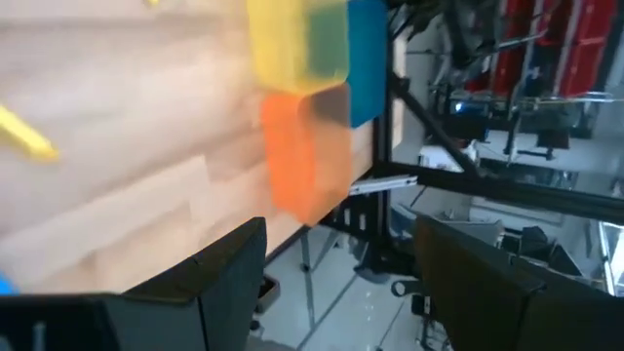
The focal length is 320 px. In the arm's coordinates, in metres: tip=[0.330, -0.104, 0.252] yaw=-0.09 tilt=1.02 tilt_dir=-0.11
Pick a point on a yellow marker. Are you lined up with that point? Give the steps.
Yellow marker: pixel (31, 140)
Where the gripper would land, going straight down: (43, 141)
Offset right in the image: about -0.006 m
Offset up in the image: about 0.002 m
Image right, in the arm's axes = (cos(yaw), sin(yaw)) = (cos(-0.09), sin(-0.09)) = (0.996, -0.090)
Image up, in the arm's axes = (-sin(yaw), cos(yaw)) = (0.090, 0.996)
Move = offset right * image right + offset up * image up = -0.006 * (0.996, -0.090) + 0.002 * (0.090, 0.996) = (-0.006, 0.003) m
Goal = tip + move = (0.330, -0.104) + (-0.006, 0.003) = (0.324, -0.101) m
Length of the move = sqrt((-0.006)^2 + 0.003^2) = 0.007 m
Lined up (within 0.02 m)? 0.007 < 0.02, so yes
